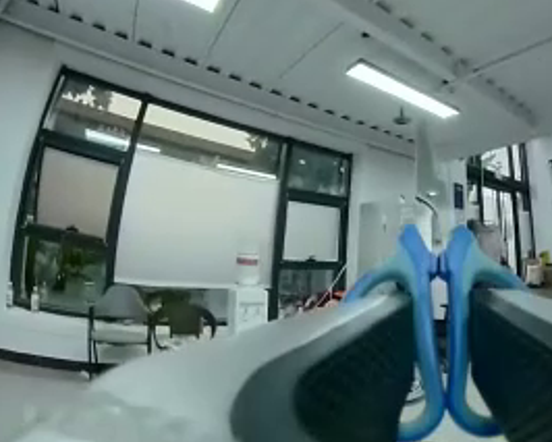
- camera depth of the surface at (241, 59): 281.9 centimetres
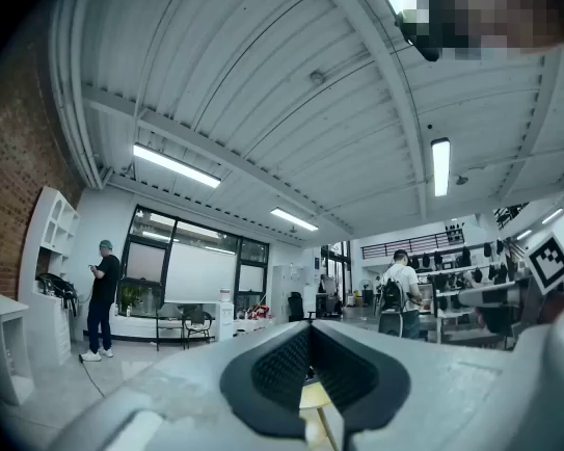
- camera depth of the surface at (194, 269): 324.5 centimetres
